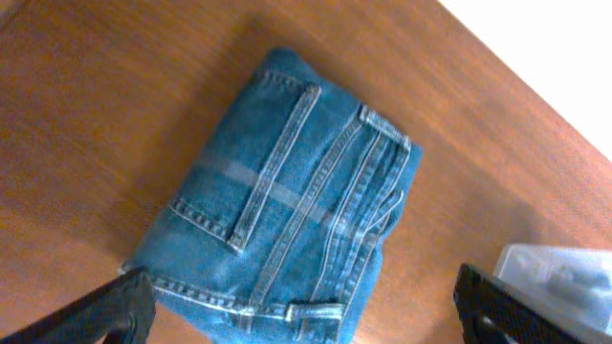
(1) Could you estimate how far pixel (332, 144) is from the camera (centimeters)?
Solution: Around 26.7cm
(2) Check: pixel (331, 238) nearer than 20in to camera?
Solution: Yes
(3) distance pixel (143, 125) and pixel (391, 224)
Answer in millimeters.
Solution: Around 246mm
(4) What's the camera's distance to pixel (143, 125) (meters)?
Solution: Around 0.273m
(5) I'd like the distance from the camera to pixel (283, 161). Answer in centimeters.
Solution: Around 25.2cm
